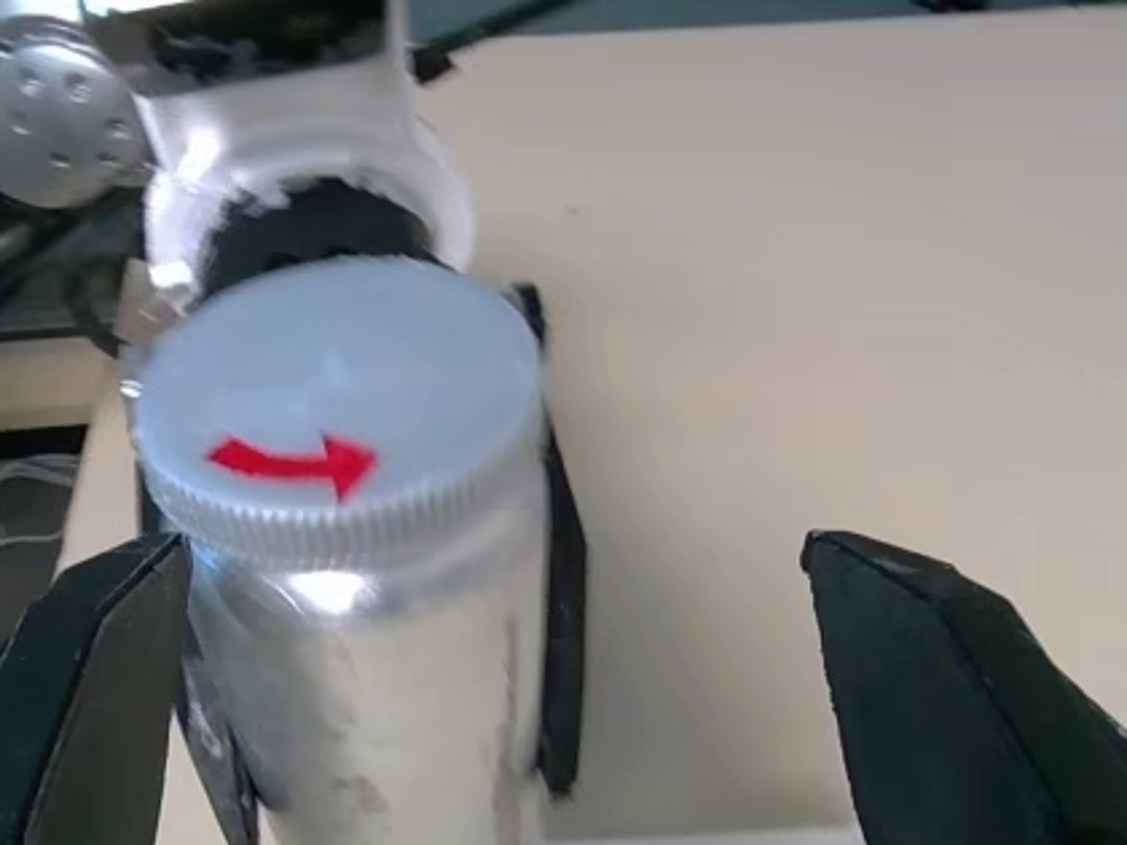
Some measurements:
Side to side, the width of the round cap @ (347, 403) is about 2.0in.
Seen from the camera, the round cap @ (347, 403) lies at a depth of 5.3in.
